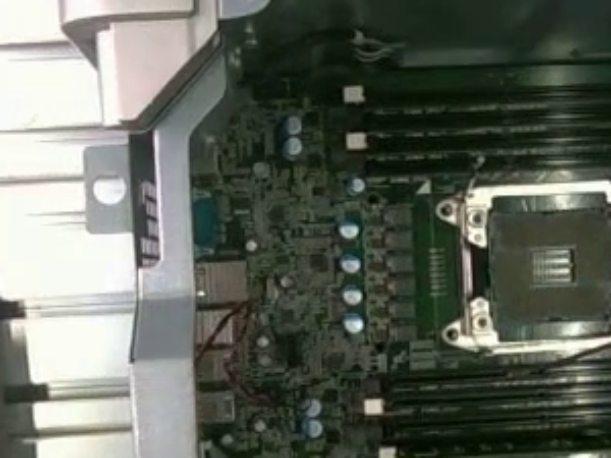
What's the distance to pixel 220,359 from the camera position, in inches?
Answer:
about 13.3 inches
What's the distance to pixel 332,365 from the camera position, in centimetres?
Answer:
about 35.5 centimetres
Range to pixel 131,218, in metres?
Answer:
about 0.225 metres
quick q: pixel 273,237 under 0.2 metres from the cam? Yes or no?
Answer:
no
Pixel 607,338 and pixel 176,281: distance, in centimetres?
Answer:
about 22.3 centimetres
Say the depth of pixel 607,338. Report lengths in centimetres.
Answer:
about 36.0 centimetres
